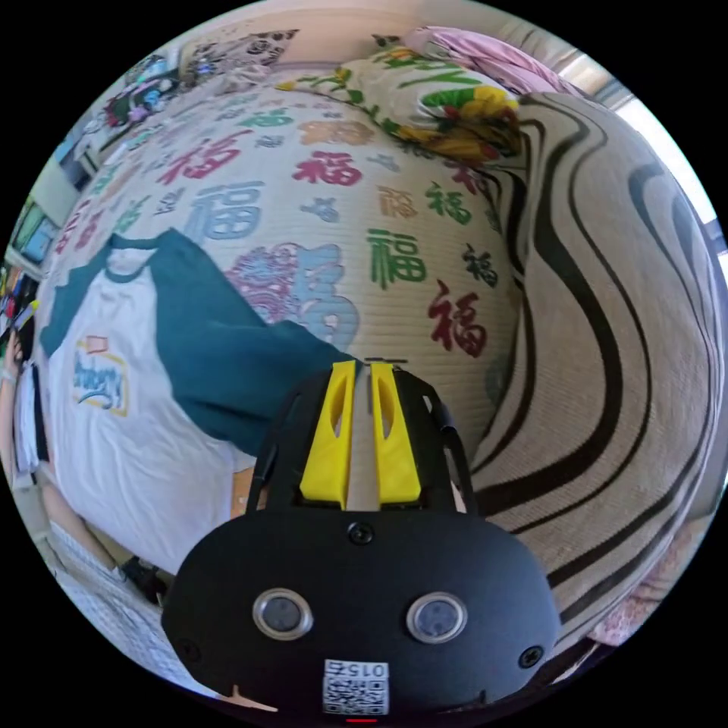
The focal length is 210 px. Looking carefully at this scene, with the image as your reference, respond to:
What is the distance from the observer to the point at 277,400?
20.9 cm

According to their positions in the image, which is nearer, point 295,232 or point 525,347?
point 525,347

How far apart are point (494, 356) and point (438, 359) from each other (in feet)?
0.341

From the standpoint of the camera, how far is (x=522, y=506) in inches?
3.77

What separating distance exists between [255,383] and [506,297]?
396 millimetres

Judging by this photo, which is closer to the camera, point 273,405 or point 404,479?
point 404,479

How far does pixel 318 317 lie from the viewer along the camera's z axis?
0.752 feet

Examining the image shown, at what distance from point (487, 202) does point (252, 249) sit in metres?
0.464

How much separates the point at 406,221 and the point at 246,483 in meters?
0.407

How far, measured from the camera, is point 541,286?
0.400 ft

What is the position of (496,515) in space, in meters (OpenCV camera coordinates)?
(0.089, 0.100, 0.108)

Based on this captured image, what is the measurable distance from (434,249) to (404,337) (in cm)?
15.3

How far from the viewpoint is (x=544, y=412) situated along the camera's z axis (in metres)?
0.103

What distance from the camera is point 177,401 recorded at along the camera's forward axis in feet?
0.596

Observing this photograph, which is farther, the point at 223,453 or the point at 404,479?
the point at 223,453

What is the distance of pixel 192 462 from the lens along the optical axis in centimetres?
18.1

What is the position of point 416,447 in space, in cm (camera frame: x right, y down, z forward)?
(1.8, 2.8, 7.1)

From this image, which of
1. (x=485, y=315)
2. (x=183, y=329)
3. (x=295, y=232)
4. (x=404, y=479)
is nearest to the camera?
(x=404, y=479)

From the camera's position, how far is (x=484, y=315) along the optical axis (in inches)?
11.34

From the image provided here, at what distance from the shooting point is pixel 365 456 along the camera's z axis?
0.745 ft

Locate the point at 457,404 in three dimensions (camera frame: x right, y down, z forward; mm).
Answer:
(120, 46, 262)

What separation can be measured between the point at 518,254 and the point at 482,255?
2.85 inches

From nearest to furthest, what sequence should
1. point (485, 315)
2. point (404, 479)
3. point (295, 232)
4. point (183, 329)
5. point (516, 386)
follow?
point (404, 479) → point (516, 386) → point (183, 329) → point (295, 232) → point (485, 315)
